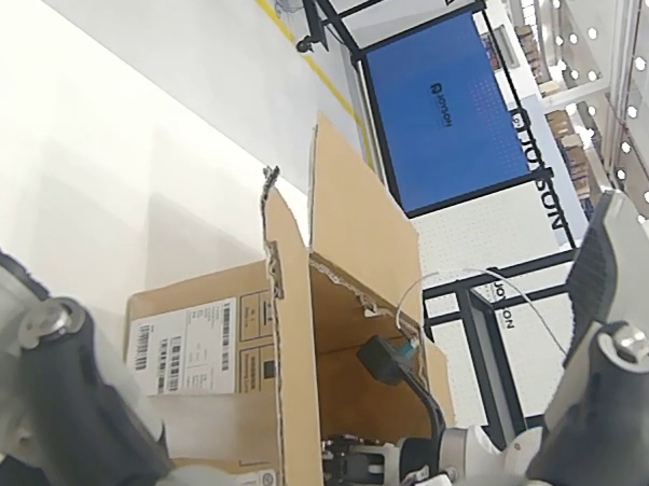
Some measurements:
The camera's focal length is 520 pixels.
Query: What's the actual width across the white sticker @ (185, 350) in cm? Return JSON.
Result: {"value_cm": 5.6}
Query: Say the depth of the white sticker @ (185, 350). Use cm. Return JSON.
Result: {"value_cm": 35.0}
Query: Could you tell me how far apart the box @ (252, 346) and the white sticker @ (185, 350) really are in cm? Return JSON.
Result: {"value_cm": 5.8}
